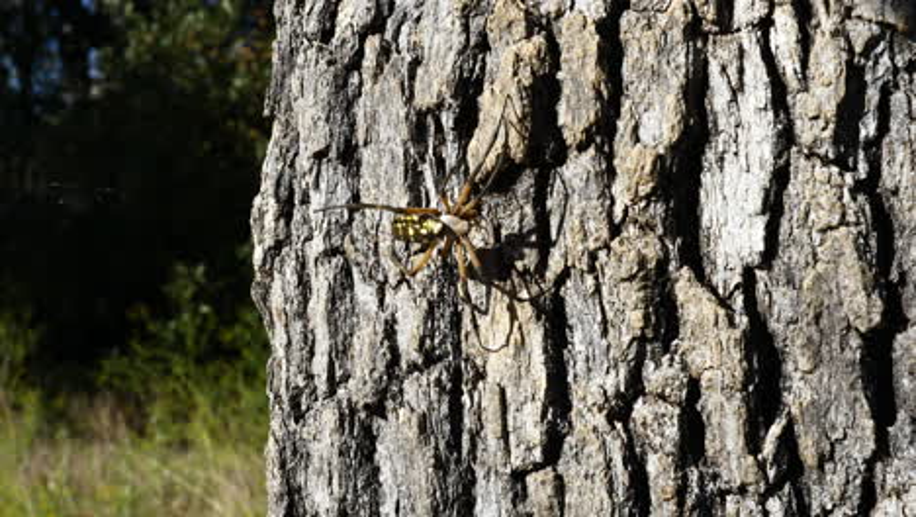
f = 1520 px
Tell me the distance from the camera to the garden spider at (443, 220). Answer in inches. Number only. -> 17.3
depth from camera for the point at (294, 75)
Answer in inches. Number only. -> 18.3
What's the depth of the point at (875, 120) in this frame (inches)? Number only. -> 16.2
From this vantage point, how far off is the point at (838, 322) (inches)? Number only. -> 16.3
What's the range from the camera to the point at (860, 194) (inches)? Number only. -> 16.2
